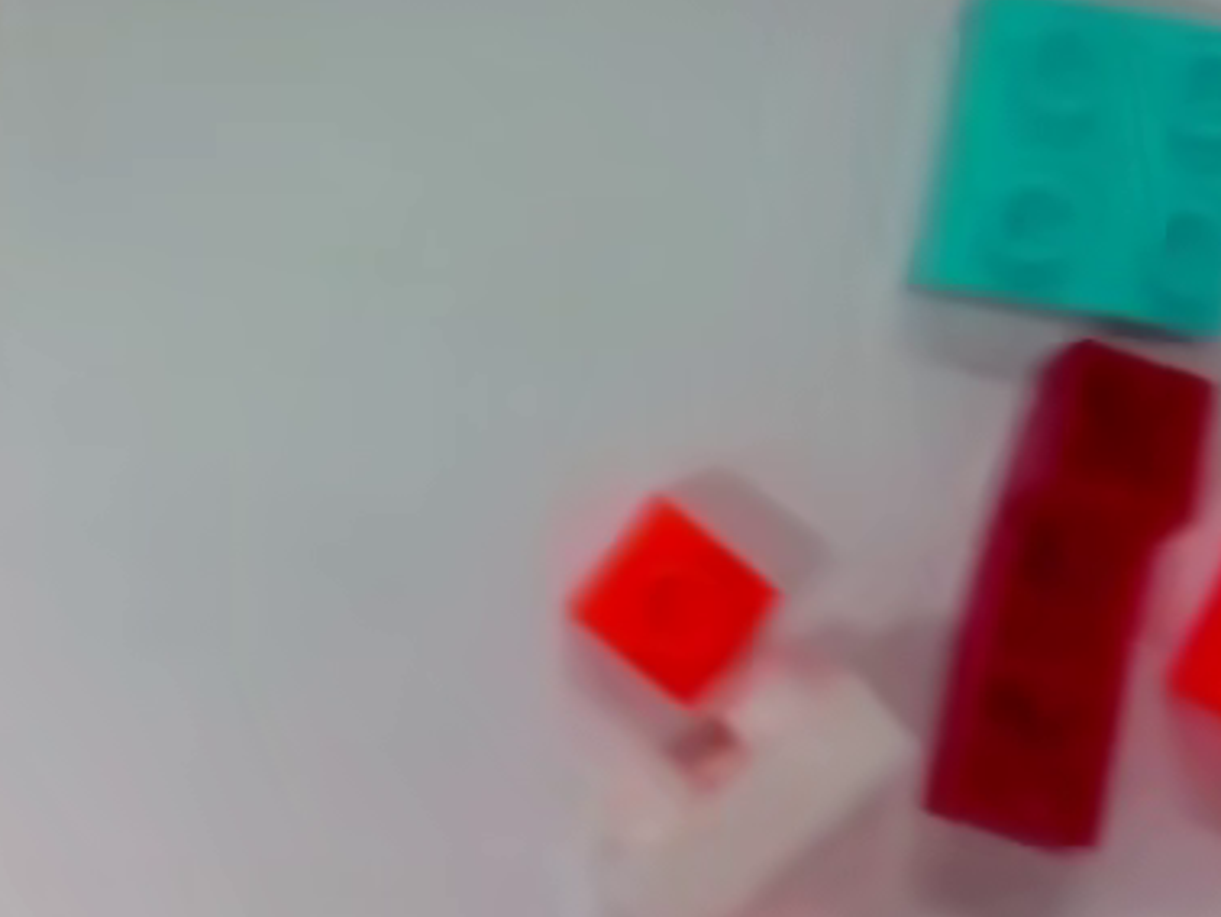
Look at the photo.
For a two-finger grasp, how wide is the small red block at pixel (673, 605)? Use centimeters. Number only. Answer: 1.6
